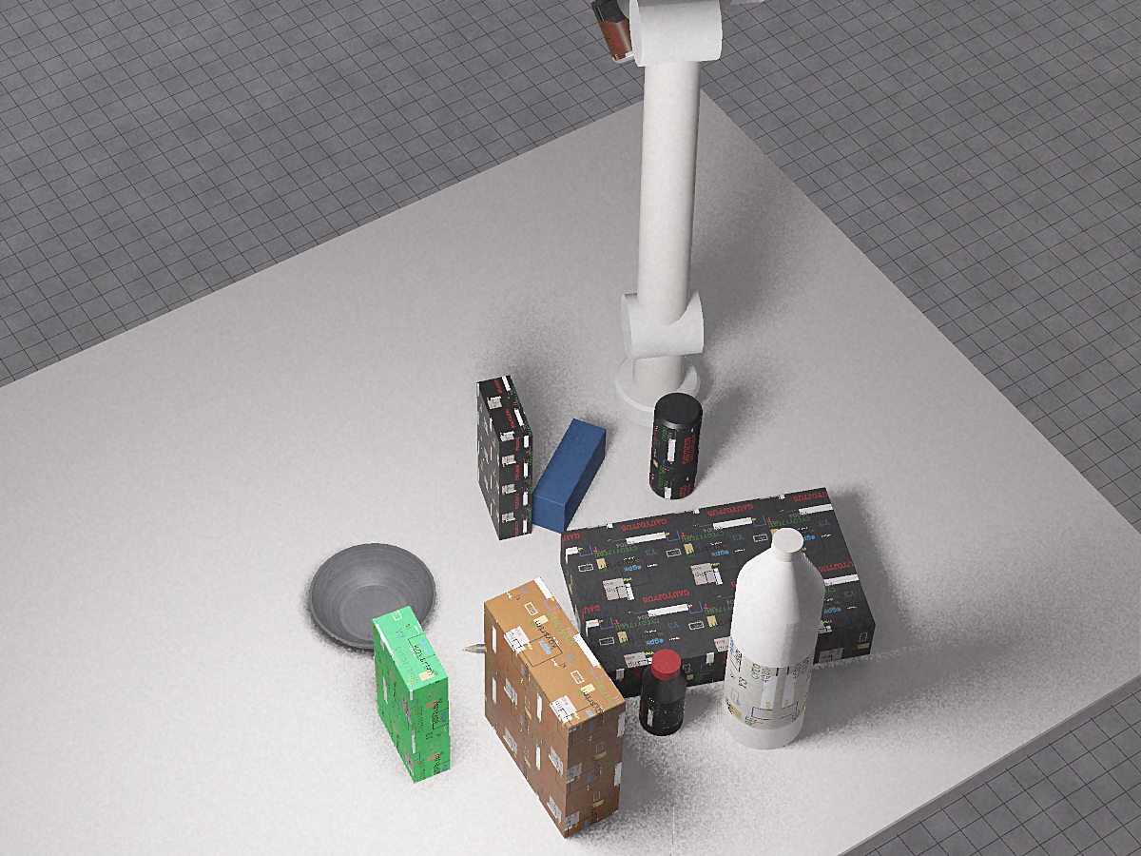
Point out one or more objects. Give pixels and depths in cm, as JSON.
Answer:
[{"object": "bottle", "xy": [663, 694], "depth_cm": 262.8}, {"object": "bowl", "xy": [369, 591], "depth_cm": 279.2}]

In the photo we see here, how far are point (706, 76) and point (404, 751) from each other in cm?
215.0

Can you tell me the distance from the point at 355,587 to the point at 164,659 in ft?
0.72

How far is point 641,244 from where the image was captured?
278.4 centimetres

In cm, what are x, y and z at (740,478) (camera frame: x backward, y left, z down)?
(-290.8, -19.4, 5.8)

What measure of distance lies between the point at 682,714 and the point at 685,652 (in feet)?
0.21

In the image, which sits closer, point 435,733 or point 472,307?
point 435,733

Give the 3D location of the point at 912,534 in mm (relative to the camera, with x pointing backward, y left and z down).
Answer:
(-2864, -385, 119)

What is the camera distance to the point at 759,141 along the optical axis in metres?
4.41

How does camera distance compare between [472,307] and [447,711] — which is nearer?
[447,711]

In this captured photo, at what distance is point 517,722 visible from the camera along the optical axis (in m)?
2.59

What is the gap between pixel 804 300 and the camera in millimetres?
3085

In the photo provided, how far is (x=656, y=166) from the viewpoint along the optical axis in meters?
2.69

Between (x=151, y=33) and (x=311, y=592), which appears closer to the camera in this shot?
(x=311, y=592)

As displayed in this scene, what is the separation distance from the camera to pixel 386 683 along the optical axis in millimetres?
2602

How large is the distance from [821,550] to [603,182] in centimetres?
65.9

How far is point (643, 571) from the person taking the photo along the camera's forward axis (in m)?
2.75

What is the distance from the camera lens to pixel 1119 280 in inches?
166.33
